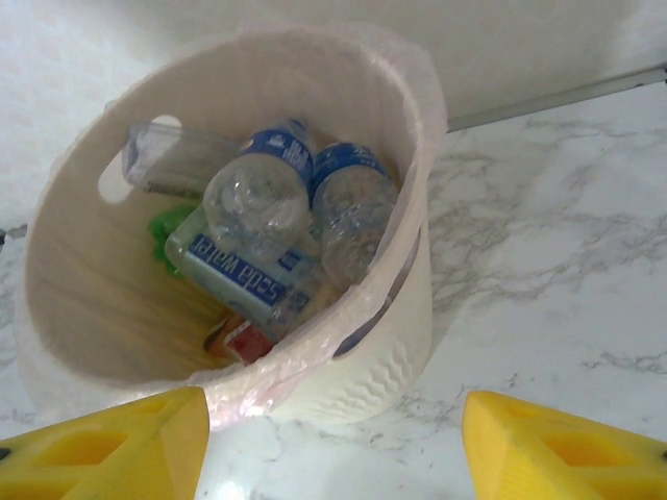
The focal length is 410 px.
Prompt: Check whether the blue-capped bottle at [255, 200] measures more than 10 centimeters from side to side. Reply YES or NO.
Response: NO

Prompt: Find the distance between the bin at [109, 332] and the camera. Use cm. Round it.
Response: 29 centimeters

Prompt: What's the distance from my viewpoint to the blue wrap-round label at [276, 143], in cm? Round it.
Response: 28 centimeters

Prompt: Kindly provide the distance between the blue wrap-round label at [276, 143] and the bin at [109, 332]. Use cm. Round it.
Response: 18 centimeters

